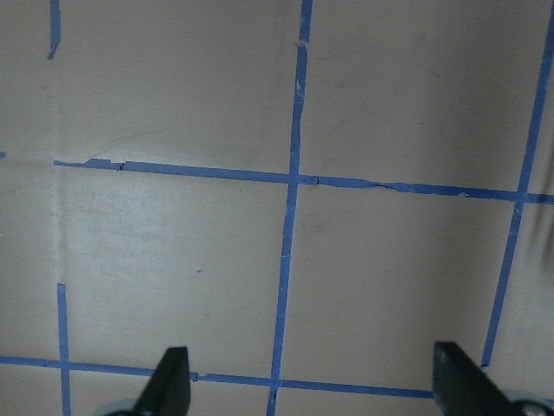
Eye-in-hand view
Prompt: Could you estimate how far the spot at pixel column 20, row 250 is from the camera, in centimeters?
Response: 44.0

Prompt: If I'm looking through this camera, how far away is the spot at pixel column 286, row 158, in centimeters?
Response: 41.5

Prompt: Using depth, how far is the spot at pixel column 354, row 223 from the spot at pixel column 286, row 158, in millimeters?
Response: 99

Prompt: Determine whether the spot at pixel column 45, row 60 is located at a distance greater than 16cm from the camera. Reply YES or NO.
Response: YES.

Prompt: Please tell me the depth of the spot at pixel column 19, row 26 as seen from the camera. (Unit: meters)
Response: 0.392

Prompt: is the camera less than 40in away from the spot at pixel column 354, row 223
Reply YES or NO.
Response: YES.

